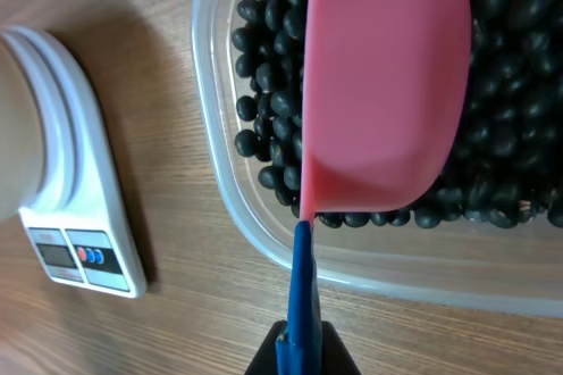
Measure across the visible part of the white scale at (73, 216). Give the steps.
Real span ≈ 21.3 cm
Opposite edges: (23, 27), (94, 288)
Span in the image = √((94 − 23)² + (288 − 27)²) = 270 px
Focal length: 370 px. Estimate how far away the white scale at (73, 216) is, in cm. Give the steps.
Depth = focal length × real span ÷ span in the image = 370 × 21.3 ÷ 270 = 29.2 cm
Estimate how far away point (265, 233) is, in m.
0.130
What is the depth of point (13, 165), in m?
0.236
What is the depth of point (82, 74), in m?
0.266
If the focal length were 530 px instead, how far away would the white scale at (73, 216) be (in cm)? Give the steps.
Depth = focal length × real span ÷ span in the image = 530 × 21.3 ÷ 270 = 41.8 cm
